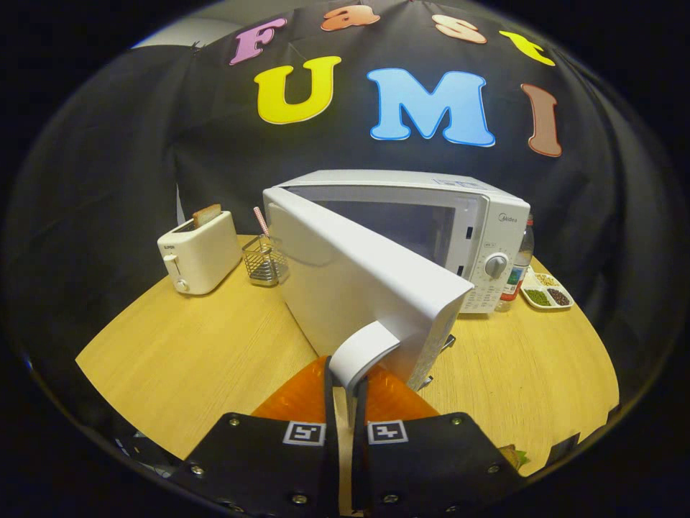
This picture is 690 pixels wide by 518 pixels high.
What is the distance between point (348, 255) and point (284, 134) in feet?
2.378

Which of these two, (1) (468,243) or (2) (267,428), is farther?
(1) (468,243)

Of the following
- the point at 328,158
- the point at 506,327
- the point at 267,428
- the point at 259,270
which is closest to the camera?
the point at 267,428

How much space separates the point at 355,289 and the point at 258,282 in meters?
0.446

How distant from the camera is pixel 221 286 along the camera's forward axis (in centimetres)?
52.9

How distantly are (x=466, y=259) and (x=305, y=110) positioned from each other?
0.680 m

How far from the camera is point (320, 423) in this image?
2.78 inches

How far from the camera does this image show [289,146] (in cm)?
67.3

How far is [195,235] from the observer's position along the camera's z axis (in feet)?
1.447

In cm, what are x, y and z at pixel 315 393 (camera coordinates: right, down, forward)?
(-1.4, 7.3, 9.4)

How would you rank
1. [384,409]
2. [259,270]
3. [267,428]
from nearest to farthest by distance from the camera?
[267,428]
[384,409]
[259,270]

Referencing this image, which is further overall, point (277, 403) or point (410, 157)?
point (410, 157)

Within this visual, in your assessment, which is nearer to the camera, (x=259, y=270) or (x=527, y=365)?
(x=527, y=365)

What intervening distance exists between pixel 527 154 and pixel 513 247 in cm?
46.3

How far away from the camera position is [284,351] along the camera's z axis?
1.114 ft

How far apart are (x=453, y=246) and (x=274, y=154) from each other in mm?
662

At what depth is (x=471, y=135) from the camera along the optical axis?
1.642ft

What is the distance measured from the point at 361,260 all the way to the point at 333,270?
37 mm

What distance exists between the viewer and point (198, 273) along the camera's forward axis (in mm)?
463

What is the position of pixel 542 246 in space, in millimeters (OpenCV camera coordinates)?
(650, -57, 575)

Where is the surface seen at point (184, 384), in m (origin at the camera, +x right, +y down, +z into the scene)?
(-0.259, 0.226, 0.257)

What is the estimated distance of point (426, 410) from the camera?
77 millimetres

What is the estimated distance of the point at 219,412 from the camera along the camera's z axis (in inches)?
8.72
